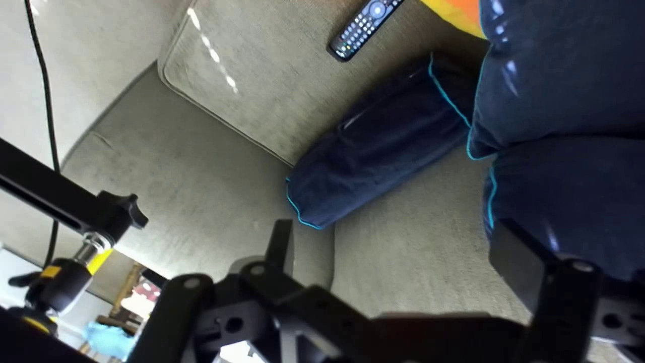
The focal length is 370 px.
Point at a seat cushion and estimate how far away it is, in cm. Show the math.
Position in the image: (157, 152)
Edges: (128, 255), (227, 127)
Size in the image = sqrt((227 - 128)^2 + (255 - 127)^2) = 162 px
True size: about 33.0 cm
Distance = focal length * true size / size in the image = 370 * 33.0 / 162 = 75.4 cm
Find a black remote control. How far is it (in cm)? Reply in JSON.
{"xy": [366, 21], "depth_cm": 63.7}
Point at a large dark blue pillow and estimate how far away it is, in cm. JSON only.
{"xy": [563, 78], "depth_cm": 36.4}
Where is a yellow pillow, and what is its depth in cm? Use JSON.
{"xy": [457, 16], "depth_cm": 56.2}
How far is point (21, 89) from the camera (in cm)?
142.1
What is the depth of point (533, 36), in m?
0.351
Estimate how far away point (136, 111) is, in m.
0.738
